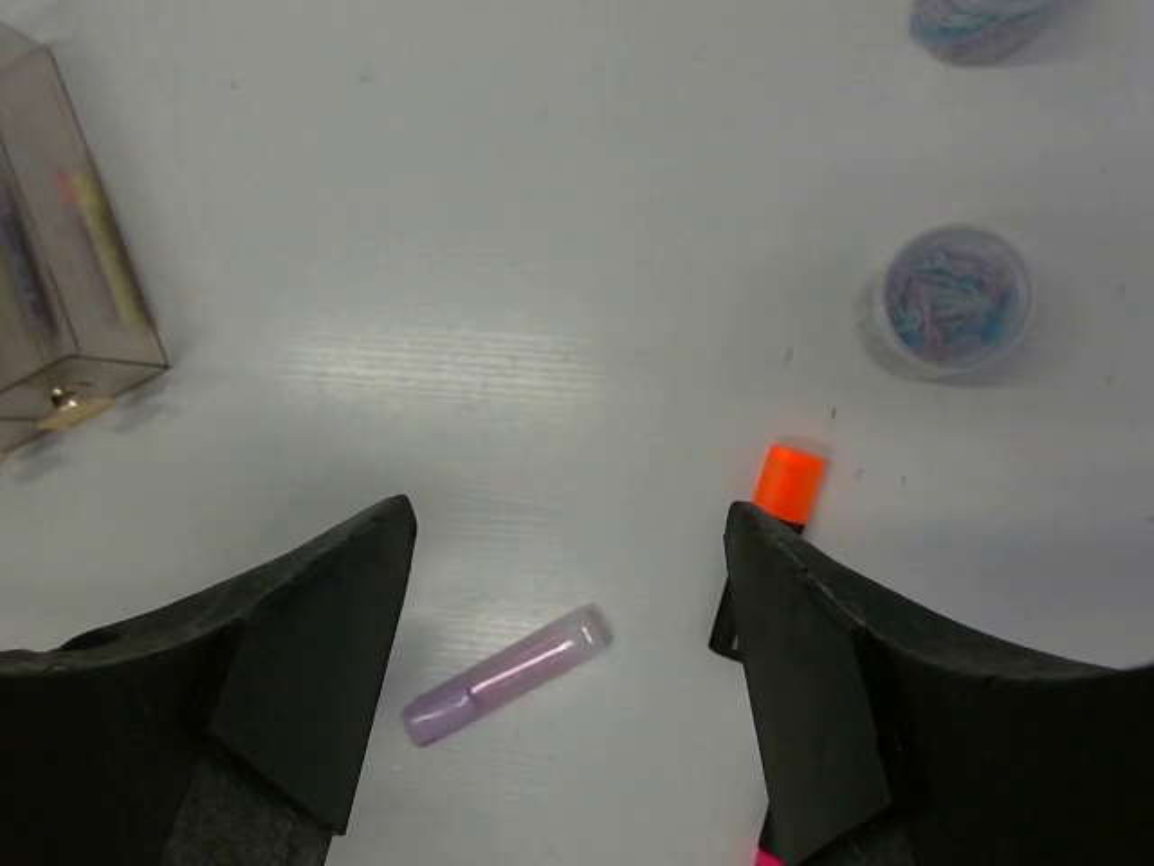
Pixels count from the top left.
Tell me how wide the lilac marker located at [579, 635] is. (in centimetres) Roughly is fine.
Around 2 cm.

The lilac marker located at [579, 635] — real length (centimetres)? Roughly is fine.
Around 12 cm.

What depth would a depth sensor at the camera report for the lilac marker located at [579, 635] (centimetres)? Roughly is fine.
Around 36 cm.

